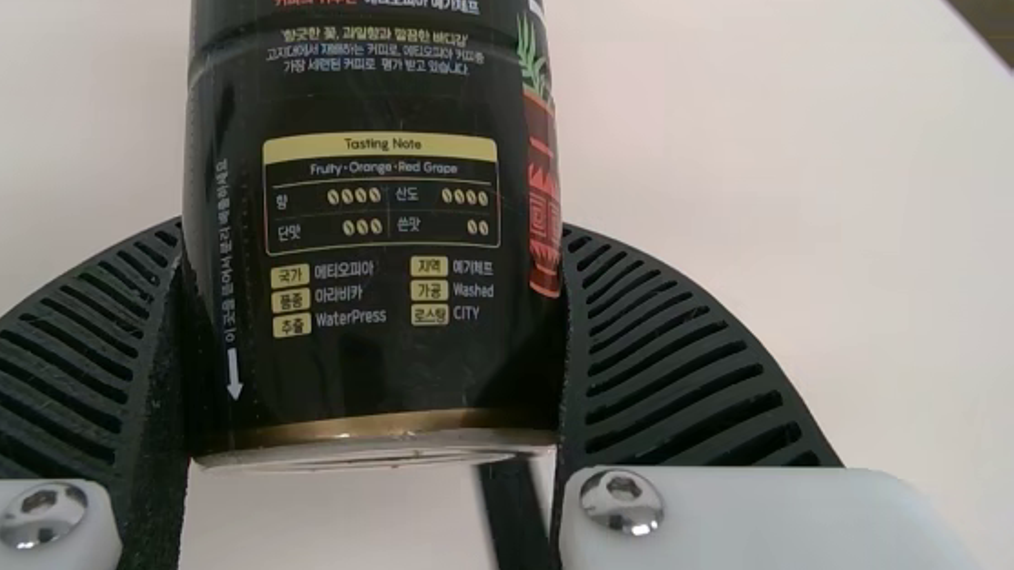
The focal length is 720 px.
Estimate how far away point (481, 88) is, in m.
0.101
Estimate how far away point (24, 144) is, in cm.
27.1
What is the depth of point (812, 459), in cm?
7.4
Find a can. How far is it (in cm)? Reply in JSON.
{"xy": [372, 186], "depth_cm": 9.4}
